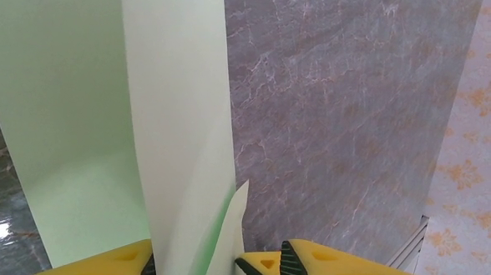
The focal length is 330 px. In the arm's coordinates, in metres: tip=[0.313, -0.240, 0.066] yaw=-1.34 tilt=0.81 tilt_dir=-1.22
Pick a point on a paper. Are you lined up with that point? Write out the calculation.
Paper: pixel (48, 47)
Where the gripper would land if lowered straight down: (124, 187)
Offset right in the image ~ -0.018 m
Offset up in the image ~ 0.056 m
Image right, in the arm's axes = (cos(yaw), sin(yaw)) = (cos(-1.34), sin(-1.34)) = (0.229, -0.973)
Image up, in the arm's axes = (-sin(yaw), cos(yaw)) = (0.973, 0.229)
Move = offset right * image right + offset up * image up = -0.018 * (0.229, -0.973) + 0.056 * (0.973, 0.229) = (0.050, 0.030) m
New position = tip + move = (0.313, -0.240) + (0.050, 0.030) = (0.363, -0.210) m
Distance to move = sqrt(0.050**2 + 0.030**2) = 0.058 m
Lined up (within 0.02 m)? 0.058 >= 0.02, so no
